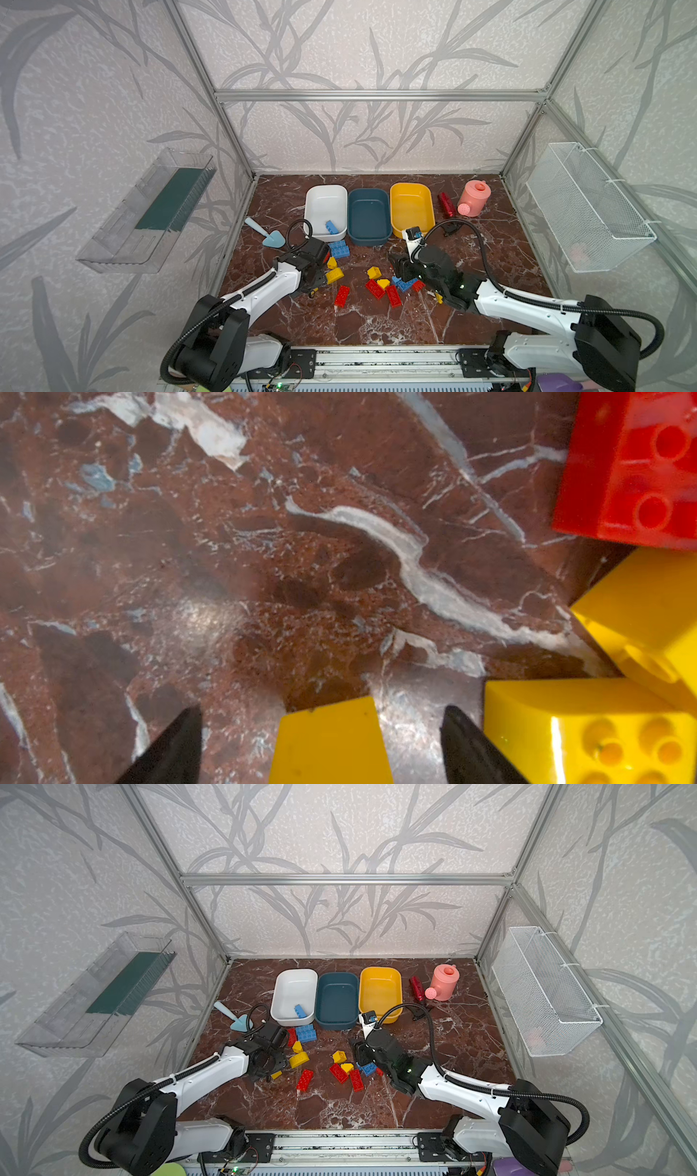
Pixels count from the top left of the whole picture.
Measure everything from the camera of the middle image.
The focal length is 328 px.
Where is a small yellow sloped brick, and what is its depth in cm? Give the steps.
Location: (329, 767)
Edges: (272, 766), (389, 766)
Apparent size = 389 - 272 = 117 px
Actual size ≈ 3.2 cm
Depth = focal length · actual size / apparent size = 328 · 3.2 / 117 = 9.0 cm
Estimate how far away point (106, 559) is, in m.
0.109
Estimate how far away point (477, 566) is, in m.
0.107
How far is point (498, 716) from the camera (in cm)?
10.8
